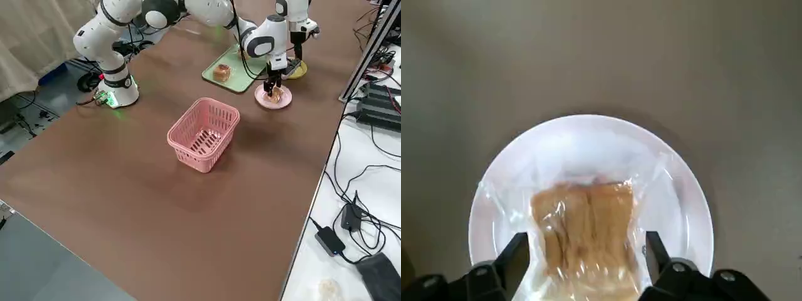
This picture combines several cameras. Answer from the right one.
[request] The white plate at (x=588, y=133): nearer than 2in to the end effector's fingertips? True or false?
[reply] false
